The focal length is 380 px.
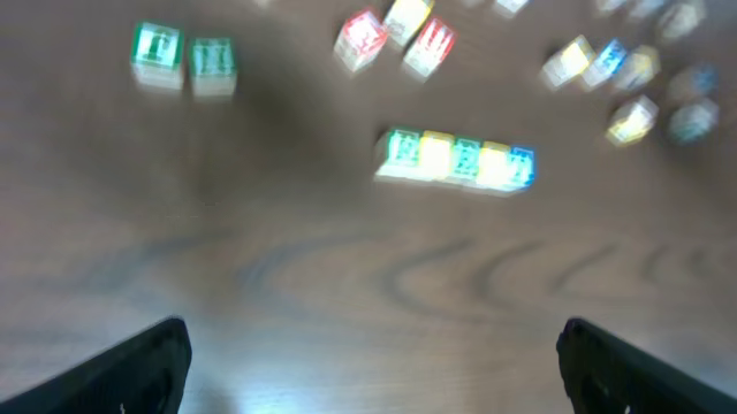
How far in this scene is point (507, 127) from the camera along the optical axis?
1.303 ft

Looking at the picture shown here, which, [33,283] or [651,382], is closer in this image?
[651,382]

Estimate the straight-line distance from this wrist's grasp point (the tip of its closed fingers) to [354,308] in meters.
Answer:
0.216

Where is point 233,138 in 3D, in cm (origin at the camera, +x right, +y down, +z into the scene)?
(-10.8, -5.4, 29.4)

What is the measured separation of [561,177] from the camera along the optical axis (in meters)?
0.412

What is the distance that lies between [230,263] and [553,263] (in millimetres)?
313

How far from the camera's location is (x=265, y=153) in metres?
0.301

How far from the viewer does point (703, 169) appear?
512mm

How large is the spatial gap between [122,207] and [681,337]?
23.14 inches

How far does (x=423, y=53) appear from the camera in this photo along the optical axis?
0.343 meters

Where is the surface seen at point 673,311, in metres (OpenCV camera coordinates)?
(0.359, 0.123, 0.440)

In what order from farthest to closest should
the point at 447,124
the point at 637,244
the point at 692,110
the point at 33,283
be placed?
the point at 692,110
the point at 637,244
the point at 447,124
the point at 33,283

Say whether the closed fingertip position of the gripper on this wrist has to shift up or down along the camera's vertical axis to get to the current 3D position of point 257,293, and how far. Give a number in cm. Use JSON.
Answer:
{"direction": "down", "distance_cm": 3.1}

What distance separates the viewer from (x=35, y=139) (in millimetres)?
247

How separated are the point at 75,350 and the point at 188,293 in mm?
72

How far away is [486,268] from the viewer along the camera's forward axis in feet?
1.172

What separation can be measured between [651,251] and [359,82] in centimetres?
39.8

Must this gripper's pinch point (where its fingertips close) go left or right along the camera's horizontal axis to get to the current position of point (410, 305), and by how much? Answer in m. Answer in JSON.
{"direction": "right", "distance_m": 0.035}

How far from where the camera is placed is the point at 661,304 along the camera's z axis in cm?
43.5

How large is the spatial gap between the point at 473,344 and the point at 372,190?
0.167m

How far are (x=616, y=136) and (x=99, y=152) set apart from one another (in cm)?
53.0

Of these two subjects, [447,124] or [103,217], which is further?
[447,124]

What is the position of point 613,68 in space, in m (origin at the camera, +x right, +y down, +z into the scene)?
(0.280, -0.161, 0.429)

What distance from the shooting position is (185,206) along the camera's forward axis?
0.273 metres

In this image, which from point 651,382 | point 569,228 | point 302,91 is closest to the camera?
point 651,382

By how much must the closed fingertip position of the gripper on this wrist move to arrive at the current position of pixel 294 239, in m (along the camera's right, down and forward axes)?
(-0.060, -0.008, 0.202)

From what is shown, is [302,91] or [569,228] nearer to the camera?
[302,91]
